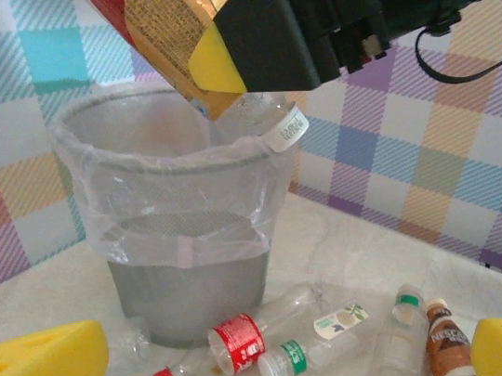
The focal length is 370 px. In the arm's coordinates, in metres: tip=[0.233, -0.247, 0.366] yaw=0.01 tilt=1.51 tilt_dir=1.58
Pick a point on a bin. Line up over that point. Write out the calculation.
Bin: at (189, 275)
Going straight down, the gripper lands: below the picture
Gap right in the picture ≈ -0.094 m
Gap up in the picture ≈ 0.246 m
Picture right, in the arm's axes = (cos(yaw), sin(yaw)) = (cos(0.01), sin(0.01)) = (1.000, 0.010)
Picture up, in the arm's axes = (-sin(yaw), cos(yaw)) = (-0.010, 1.000)
Move = gap right × picture right + gap up × picture up = -0.094 × (1.000, 0.010) + 0.246 × (-0.010, 1.000) = (-0.096, 0.245) m
New position = tip + move = (0.233, -0.247) + (-0.096, 0.245) = (0.137, -0.002) m
Length of the move = √((-0.096)² + 0.245²) = 0.263 m
Lined up before moving (within 0.02 m)? 0.263 ≥ 0.02, so no
